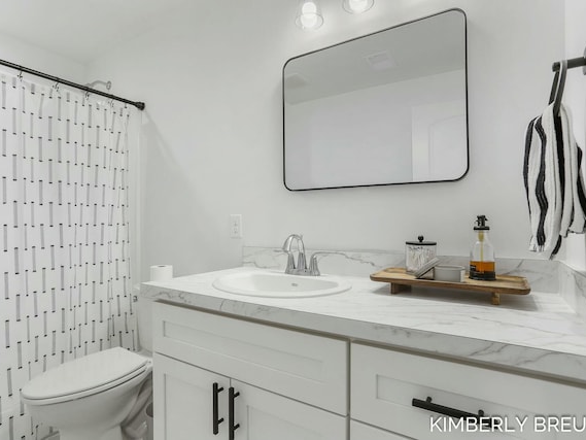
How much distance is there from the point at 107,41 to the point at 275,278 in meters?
2.07

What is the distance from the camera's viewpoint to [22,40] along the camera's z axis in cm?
225

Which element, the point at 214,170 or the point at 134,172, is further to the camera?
the point at 134,172

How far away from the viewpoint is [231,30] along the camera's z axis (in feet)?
5.73

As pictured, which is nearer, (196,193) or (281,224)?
(281,224)

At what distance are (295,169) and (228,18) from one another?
930 millimetres

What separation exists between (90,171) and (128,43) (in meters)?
1.01

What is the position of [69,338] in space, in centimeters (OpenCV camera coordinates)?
(-115, 61, 176)

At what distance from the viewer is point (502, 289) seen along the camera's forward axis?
2.78 feet

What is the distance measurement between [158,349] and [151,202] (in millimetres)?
1169

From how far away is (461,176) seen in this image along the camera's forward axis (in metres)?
1.14

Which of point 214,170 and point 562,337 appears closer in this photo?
point 562,337

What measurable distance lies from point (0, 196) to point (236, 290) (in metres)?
1.23

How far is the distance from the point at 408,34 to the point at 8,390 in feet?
7.47

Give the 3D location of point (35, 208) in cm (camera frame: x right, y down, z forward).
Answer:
(-122, -5, 162)

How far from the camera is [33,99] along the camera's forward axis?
1.63 m

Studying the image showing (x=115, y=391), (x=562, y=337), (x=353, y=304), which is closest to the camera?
(x=562, y=337)

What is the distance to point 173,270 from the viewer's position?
197cm

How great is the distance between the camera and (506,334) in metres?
0.65

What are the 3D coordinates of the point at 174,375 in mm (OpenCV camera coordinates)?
(-391, 515, 1113)

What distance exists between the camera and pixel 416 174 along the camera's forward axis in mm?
1222

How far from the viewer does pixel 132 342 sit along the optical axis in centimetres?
200

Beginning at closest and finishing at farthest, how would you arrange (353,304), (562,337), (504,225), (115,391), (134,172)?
(562,337), (353,304), (504,225), (115,391), (134,172)
